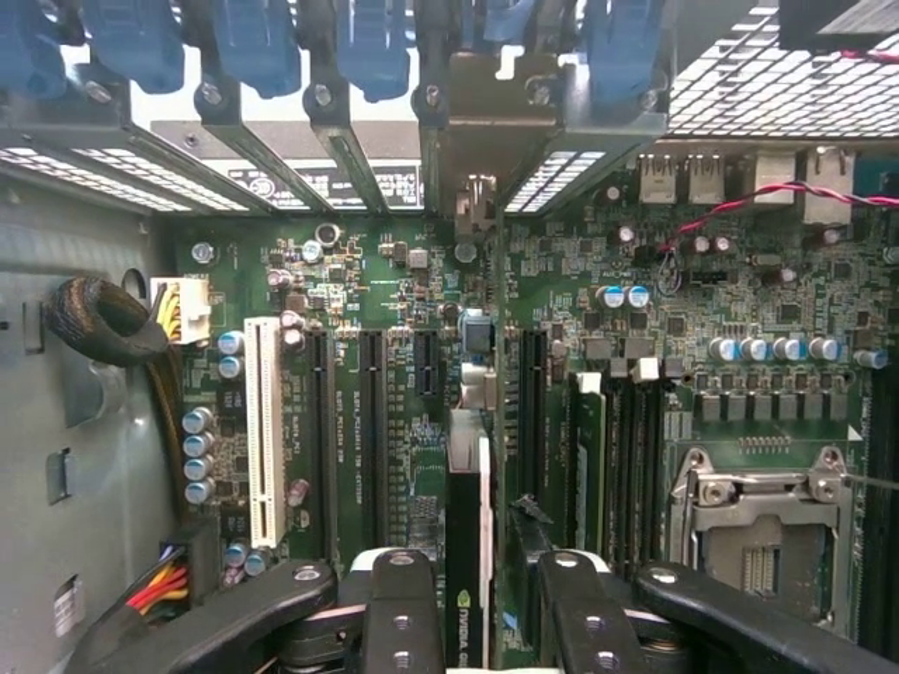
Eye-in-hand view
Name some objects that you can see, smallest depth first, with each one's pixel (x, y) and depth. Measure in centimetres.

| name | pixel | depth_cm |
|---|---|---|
| blue plastic clip | [256, 42] | 8.8 |
| blue plastic clip | [139, 41] | 8.9 |
| blue plastic clip | [622, 42] | 9.0 |
| blue plastic clip | [372, 55] | 9.1 |
| black sleeved cable | [94, 316] | 15.0 |
| white power connector | [191, 294] | 19.6 |
| white pci slot | [261, 334] | 20.1 |
| blue silver capacitor | [231, 343] | 20.6 |
| blue silver capacitor | [232, 367] | 20.7 |
| blue silver capacitor | [611, 296] | 20.8 |
| blue silver capacitor | [195, 445] | 20.8 |
| blue silver capacitor | [638, 296] | 20.8 |
| blue silver capacitor | [197, 420] | 20.8 |
| blue silver capacitor | [195, 469] | 20.8 |
| blue silver capacitor | [197, 493] | 20.9 |
| blue silver capacitor | [235, 555] | 21.2 |
| blue silver capacitor | [257, 560] | 21.3 |
| green computer motherboard | [691, 402] | 22.0 |

